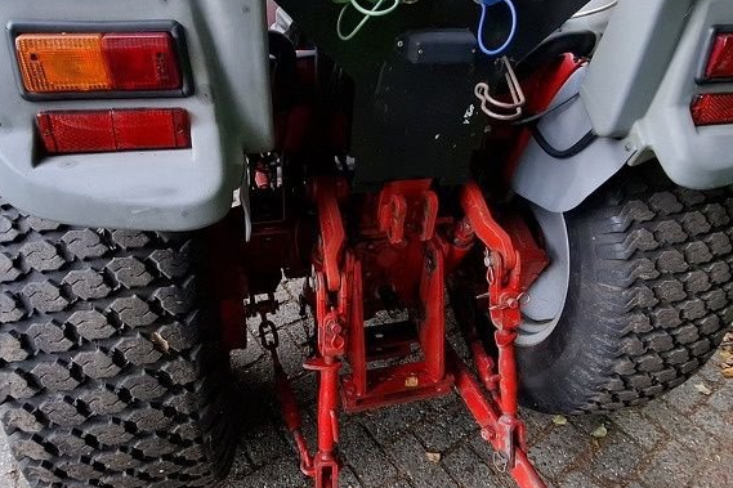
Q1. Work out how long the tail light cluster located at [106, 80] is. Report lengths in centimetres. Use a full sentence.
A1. The length of the tail light cluster located at [106, 80] is about 23 cm.

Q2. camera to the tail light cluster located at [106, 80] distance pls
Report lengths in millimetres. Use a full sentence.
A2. The camera sees the tail light cluster located at [106, 80] at a depth of 927 mm.

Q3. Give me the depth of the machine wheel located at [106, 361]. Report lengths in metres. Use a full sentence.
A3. The z-distance from the camera to the machine wheel located at [106, 361] is 1.11 m.

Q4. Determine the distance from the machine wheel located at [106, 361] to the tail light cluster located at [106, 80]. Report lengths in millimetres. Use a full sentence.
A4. The tail light cluster located at [106, 80] lies at a distance from the machine wheel located at [106, 361] of about 445 mm.

